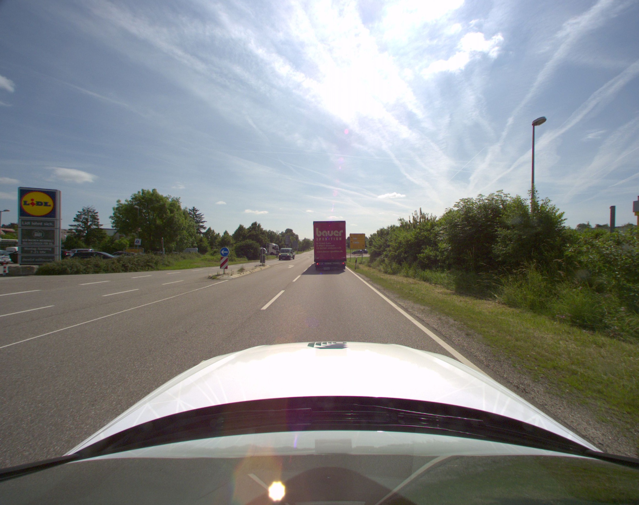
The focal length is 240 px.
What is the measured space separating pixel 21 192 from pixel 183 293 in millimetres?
18403

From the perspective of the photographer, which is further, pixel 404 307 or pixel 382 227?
pixel 382 227

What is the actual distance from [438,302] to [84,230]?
91.1 meters

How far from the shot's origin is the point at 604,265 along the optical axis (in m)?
5.13

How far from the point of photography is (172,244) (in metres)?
29.1

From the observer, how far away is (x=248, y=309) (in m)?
6.41

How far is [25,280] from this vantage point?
44.1 ft

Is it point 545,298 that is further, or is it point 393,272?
point 393,272

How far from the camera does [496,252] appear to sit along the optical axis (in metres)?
7.93

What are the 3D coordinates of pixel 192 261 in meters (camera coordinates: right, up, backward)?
(-16.07, -1.31, -29.28)

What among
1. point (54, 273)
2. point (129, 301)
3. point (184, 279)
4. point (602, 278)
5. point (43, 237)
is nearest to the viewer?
point (602, 278)

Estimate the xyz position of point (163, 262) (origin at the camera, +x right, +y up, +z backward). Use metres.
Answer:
(-15.34, -1.05, -22.85)

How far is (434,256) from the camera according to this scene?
13.2 m

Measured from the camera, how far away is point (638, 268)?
4130 mm

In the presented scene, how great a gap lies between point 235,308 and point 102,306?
4088 mm

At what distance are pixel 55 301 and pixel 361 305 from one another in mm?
9849

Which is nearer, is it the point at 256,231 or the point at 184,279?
the point at 184,279

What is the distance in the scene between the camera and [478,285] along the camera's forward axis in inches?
335

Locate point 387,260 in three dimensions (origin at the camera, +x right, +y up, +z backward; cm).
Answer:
(535, -75, -2016)

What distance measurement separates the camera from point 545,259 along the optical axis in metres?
7.03

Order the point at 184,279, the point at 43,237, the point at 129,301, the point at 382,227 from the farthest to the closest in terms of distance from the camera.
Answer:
the point at 382,227 → the point at 43,237 → the point at 184,279 → the point at 129,301

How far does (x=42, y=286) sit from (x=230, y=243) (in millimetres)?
53307

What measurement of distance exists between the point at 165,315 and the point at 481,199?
1212 cm
